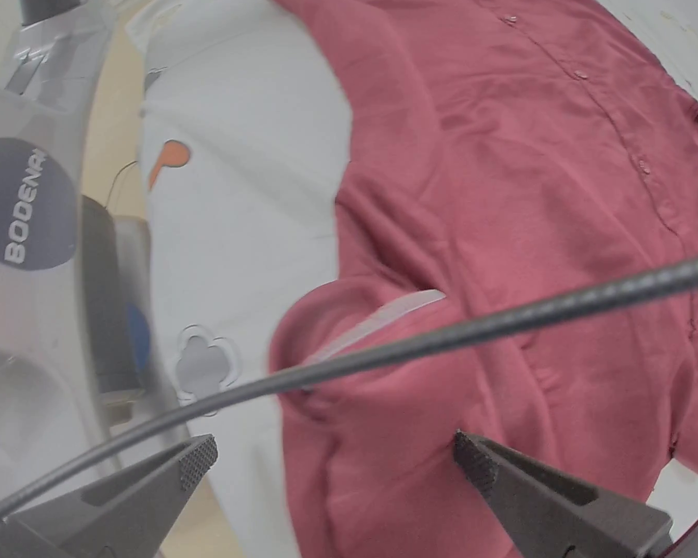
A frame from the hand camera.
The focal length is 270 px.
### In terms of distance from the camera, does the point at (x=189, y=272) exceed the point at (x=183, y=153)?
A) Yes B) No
B

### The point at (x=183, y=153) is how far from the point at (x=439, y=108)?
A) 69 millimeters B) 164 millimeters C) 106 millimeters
B

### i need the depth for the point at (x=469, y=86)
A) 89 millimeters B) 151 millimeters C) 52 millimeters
B

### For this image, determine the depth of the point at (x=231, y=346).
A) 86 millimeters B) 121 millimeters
B

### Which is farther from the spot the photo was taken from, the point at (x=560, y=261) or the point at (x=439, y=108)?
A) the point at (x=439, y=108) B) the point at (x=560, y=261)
A

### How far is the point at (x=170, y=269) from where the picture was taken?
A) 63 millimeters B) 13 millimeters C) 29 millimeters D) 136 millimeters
D

